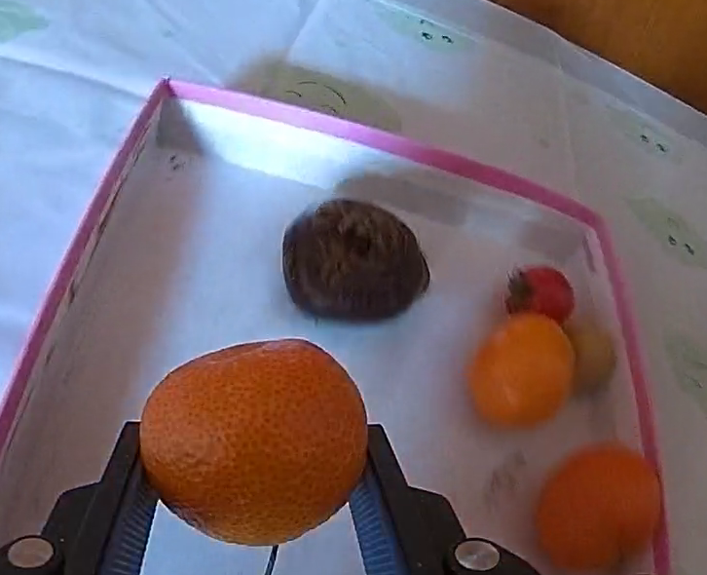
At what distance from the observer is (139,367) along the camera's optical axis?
0.536ft

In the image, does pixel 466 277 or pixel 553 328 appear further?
pixel 466 277

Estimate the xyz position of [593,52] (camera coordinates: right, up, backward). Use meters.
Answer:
(0.208, 0.193, -0.448)

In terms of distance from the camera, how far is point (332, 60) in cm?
29.4

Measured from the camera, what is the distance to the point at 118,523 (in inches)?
3.08

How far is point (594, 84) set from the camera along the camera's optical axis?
386 millimetres

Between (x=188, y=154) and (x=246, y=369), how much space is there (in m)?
0.143

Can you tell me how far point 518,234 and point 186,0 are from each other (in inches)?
8.46

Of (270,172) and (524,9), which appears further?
(524,9)

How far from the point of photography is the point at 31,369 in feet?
0.430

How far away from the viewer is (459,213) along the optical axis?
239mm

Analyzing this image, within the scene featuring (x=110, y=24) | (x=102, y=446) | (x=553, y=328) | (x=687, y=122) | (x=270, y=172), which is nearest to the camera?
(x=102, y=446)

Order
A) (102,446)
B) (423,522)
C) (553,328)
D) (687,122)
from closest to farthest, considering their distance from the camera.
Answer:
(423,522), (102,446), (553,328), (687,122)

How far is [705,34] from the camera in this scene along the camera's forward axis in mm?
408

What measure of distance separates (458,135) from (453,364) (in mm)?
135

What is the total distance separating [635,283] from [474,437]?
0.459ft

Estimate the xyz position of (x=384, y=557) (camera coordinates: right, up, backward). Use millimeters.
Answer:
(6, -41, -84)

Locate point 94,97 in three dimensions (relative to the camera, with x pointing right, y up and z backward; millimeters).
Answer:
(-107, 81, -227)

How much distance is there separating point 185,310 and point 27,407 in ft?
0.201

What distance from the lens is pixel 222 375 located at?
9.7 cm

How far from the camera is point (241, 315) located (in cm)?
18.5

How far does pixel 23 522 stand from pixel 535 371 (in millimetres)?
150

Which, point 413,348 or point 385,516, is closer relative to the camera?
point 385,516
